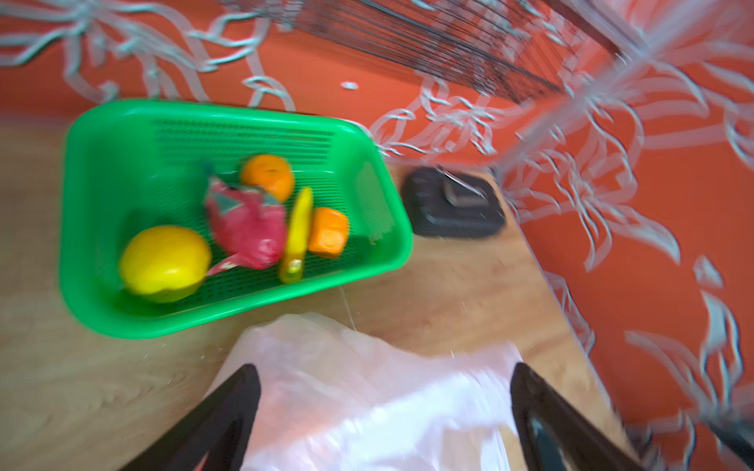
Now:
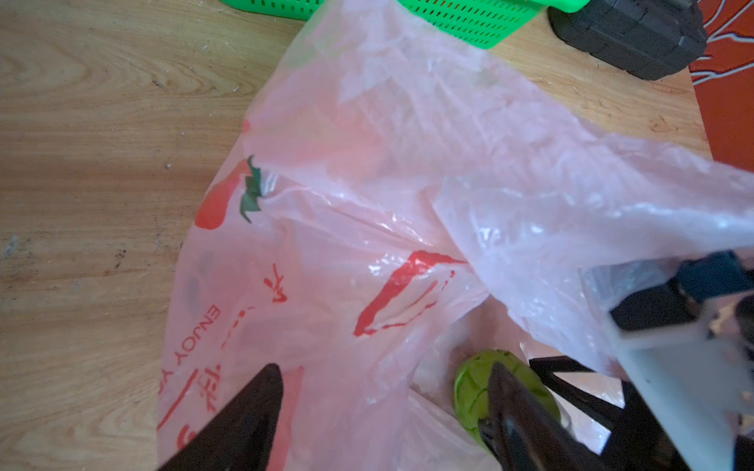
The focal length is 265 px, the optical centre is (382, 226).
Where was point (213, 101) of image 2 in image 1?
[151, 398]
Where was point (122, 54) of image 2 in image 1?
[78, 390]
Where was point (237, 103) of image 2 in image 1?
[172, 391]
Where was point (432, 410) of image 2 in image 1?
out of view
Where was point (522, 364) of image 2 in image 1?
out of view
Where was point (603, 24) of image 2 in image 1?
[437, 229]
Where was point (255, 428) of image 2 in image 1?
on the gripper
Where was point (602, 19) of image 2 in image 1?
[435, 227]
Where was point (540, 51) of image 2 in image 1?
hidden
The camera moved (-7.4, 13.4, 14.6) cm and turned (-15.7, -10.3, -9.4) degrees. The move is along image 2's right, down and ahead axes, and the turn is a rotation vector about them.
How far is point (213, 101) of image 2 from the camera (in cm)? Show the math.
Same point in image 1: (151, 398)
Lens distortion: small, but non-square pixels can throw off triangulation
Depth ≈ 20.0 cm
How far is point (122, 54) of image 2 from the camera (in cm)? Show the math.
Same point in image 1: (78, 390)
Lens distortion: small, but non-square pixels can throw off triangulation
Depth ≈ 18.5 cm
